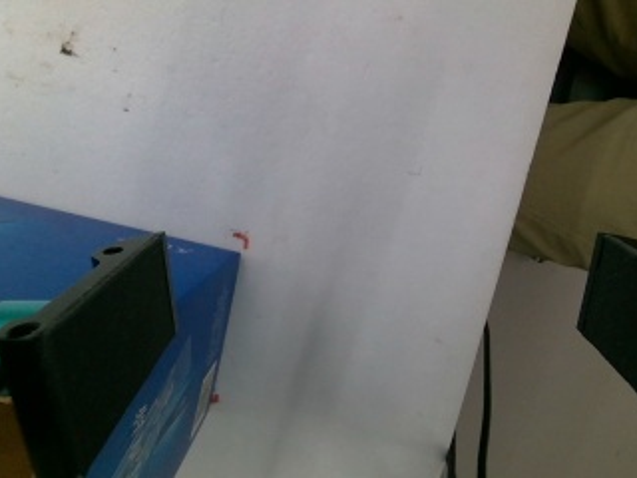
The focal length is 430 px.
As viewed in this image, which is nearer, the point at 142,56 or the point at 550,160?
the point at 142,56

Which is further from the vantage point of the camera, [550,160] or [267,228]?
[550,160]

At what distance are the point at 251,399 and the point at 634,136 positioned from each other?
1.190ft

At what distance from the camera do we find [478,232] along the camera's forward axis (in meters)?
0.239

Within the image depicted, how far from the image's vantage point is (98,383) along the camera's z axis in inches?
2.90

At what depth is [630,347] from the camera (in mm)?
83

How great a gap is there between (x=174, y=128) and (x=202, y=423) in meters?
0.170

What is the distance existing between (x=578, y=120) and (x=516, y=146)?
0.185 metres

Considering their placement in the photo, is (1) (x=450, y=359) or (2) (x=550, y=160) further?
(2) (x=550, y=160)

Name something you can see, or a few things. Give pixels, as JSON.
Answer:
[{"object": "box", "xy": [24, 243]}]

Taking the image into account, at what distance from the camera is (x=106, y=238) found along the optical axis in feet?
0.716

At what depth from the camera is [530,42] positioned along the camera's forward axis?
225 mm

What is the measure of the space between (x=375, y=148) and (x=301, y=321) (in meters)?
0.106

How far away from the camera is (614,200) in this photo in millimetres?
338

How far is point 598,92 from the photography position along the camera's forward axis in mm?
450

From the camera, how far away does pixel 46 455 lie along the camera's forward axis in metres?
0.065

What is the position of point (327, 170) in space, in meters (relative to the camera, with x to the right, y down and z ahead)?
(0.005, -0.038, 0.238)

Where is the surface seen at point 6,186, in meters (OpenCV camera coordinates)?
(-0.172, -0.029, 0.246)
